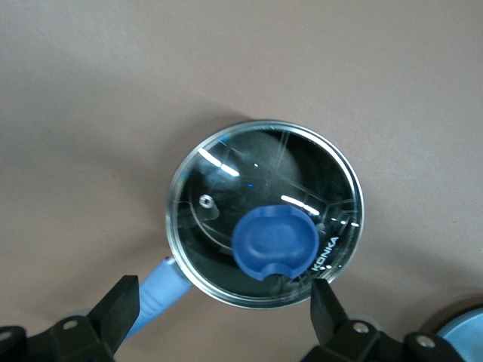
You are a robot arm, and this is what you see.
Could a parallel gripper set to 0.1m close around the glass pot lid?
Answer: No.
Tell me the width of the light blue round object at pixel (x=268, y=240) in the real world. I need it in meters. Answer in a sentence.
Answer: The light blue round object at pixel (x=268, y=240) is approximately 0.060m in width.
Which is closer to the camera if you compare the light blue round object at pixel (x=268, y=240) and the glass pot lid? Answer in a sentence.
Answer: In the depth comparison of the light blue round object at pixel (x=268, y=240) and the glass pot lid, the closer one is the light blue round object.
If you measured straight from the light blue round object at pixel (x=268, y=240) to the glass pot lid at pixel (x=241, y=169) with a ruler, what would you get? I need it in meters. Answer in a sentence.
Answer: The light blue round object at pixel (x=268, y=240) and the glass pot lid at pixel (x=241, y=169) are 0.090m apart.
